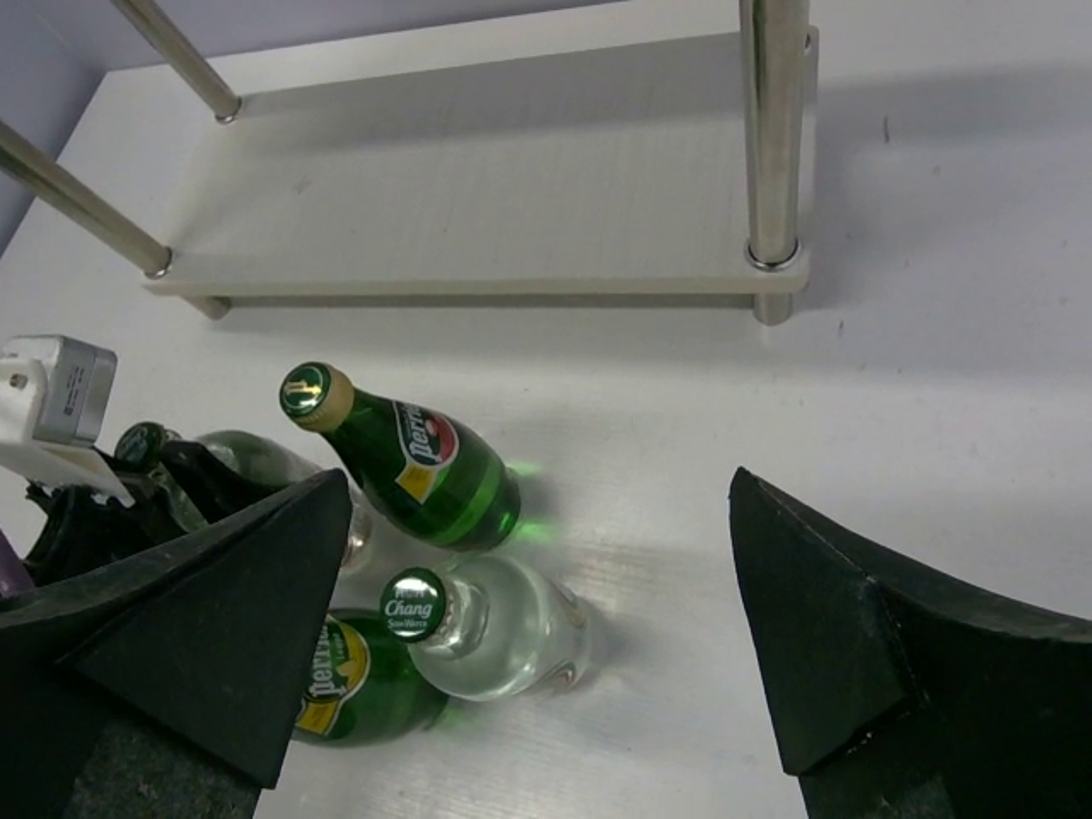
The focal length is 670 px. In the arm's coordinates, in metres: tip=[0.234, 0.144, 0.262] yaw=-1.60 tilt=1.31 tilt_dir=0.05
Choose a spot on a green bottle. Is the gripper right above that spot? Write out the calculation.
Green bottle: at (434, 478)
Going straight down, the gripper lands at: (693, 622)
Offset right in the image ~ -0.107 m
Offset up in the image ~ 0.059 m
Image right, in the arm's axes = (cos(yaw), sin(yaw)) = (cos(-1.60), sin(-1.60)) = (-0.029, -1.000)
Image up, in the arm's axes = (-sin(yaw), cos(yaw)) = (1.000, -0.029)
Move = offset right * image right + offset up * image up = -0.107 * (-0.029, -1.000) + 0.059 * (1.000, -0.029) = (0.062, 0.105) m
New position = tip + move = (0.234, 0.144) + (0.062, 0.105) = (0.296, 0.249) m
Distance to move = sqrt(0.062**2 + 0.105**2) = 0.122 m
Lined up (within 0.02 m)? 0.122 >= 0.02, so no
